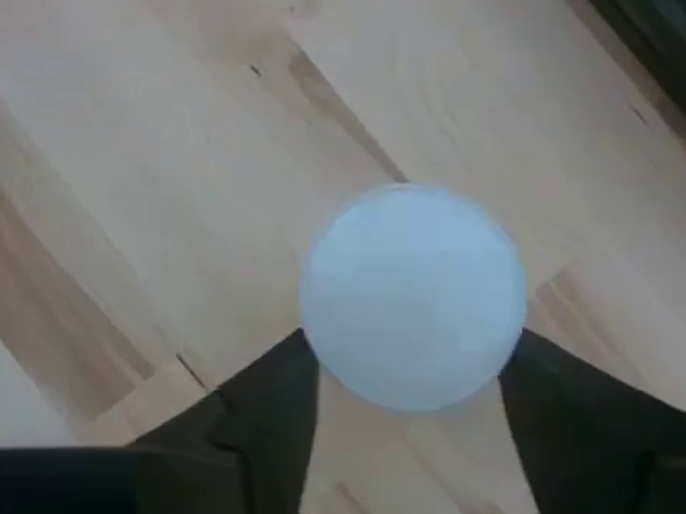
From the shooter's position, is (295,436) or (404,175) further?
(404,175)

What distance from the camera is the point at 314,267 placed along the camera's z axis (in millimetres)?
93

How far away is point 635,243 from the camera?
171 mm

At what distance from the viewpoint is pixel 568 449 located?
73 millimetres

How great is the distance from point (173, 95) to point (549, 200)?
134 millimetres

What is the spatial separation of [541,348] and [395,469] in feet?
0.29

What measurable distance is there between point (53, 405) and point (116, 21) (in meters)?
0.13

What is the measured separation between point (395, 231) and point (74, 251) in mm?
120

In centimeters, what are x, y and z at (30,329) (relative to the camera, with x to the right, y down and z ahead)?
(-9.8, 2.3, 16.0)

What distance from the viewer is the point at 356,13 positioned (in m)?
0.18

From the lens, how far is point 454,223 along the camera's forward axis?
3.64 inches

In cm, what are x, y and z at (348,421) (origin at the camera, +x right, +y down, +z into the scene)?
(0.2, 5.3, 16.0)

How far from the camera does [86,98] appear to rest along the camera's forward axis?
17.0 cm

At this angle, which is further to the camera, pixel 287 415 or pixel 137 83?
pixel 137 83

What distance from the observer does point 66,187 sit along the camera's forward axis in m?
0.17

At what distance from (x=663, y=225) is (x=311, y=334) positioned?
14.7 cm

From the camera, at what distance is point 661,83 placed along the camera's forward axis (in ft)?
0.58

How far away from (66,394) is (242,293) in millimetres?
62

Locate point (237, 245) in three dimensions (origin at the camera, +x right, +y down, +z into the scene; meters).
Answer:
(-0.034, -0.004, 0.166)

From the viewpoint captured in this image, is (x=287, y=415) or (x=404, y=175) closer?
(x=287, y=415)

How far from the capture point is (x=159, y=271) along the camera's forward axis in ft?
0.54
